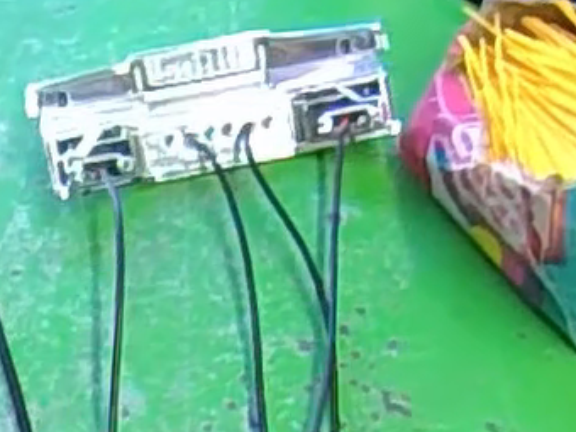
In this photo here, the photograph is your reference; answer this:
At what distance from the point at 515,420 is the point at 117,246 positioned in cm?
11.1

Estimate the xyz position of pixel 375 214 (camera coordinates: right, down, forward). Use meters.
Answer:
(0.024, 0.000, 0.309)

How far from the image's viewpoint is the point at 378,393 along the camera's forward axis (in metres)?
0.28

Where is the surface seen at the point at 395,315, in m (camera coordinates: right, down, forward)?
(0.027, 0.025, 0.290)

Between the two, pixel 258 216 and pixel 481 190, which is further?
pixel 258 216

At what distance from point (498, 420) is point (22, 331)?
11.9 cm

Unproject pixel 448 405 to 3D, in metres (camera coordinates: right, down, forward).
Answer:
(0.038, 0.046, 0.276)

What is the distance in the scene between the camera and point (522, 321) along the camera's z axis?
29.5cm

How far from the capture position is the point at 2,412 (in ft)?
0.88

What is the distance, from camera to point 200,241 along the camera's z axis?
30.3 centimetres

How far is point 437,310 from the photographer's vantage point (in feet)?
0.96

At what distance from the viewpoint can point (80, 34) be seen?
0.35 m

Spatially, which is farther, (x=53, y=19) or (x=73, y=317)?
(x=53, y=19)

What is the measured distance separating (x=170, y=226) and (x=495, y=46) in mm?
101

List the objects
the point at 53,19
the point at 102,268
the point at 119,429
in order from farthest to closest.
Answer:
the point at 53,19
the point at 102,268
the point at 119,429

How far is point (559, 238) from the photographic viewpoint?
26.8cm

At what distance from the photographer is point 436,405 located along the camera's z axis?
0.905 feet

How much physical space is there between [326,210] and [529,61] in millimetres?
69

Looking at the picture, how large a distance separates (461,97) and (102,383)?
11.8 centimetres

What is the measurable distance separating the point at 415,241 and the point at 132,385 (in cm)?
8.6

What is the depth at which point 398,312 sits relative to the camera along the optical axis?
29.1 centimetres

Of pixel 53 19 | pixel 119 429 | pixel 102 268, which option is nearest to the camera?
pixel 119 429
